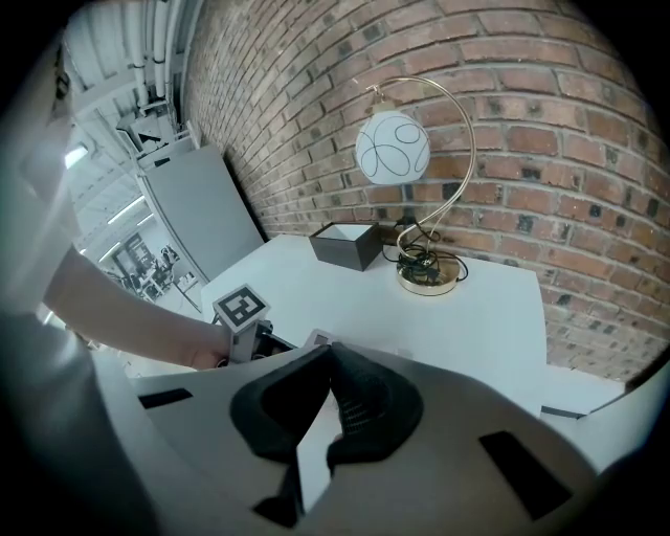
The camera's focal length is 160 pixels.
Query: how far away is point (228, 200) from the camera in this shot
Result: About 90.0cm
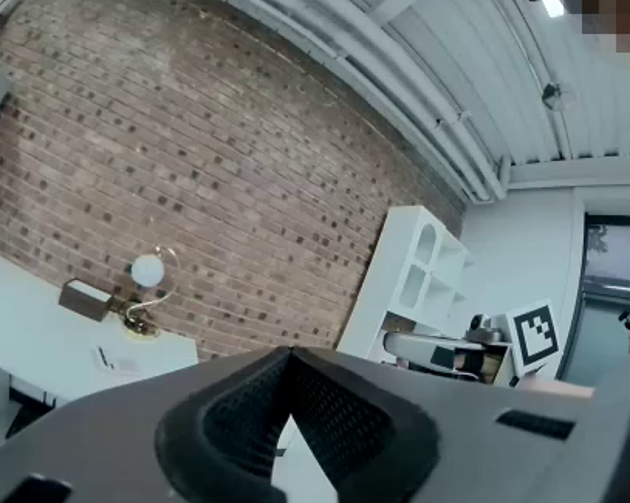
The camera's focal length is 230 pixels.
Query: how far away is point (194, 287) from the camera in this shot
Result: About 103.8cm
